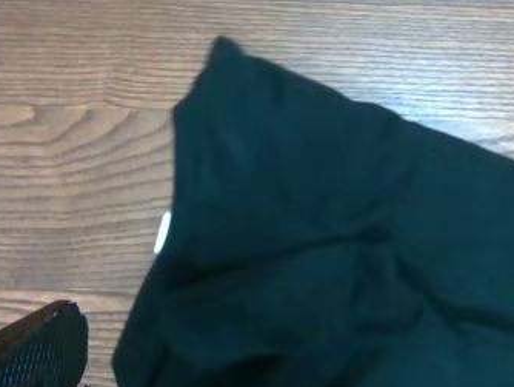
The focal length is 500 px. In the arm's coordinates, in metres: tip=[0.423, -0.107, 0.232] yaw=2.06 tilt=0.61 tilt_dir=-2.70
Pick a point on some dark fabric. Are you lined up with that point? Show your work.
Dark fabric: pixel (380, 265)
Spot straight below the gripper: (310, 261)
Error right in the image ≈ 0.046 m
Error up in the image ≈ -0.002 m
Image right, in the arm's axes = (cos(yaw), sin(yaw)) = (cos(2.06), sin(2.06)) = (-0.470, 0.883)
Image up, in the arm's axes = (-sin(yaw), cos(yaw)) = (-0.883, -0.470)
Move = error right × image right + error up × image up = 0.046 × (-0.470, 0.883) + (-0.002) × (-0.883, -0.470) = (-0.020, 0.042) m
Goal = tip + move = (0.423, -0.107) + (-0.020, 0.042) = (0.403, -0.065) m
Length of the move = √((-0.020)² + 0.042²) = 0.047 m
Lined up (within 0.02 m)? 0.047 ≥ 0.02, so no
